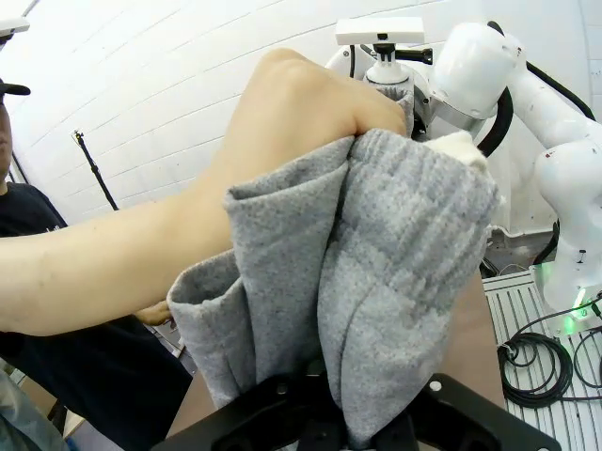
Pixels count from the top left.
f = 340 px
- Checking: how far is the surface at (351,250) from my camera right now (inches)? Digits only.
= 3.5
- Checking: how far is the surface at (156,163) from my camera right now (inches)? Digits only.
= 77.6
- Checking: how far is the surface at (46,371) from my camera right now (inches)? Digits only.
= 16.4
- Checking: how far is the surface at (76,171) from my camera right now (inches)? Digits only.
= 85.5
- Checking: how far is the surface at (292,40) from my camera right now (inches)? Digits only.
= 56.9
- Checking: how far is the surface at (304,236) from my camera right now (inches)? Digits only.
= 3.5
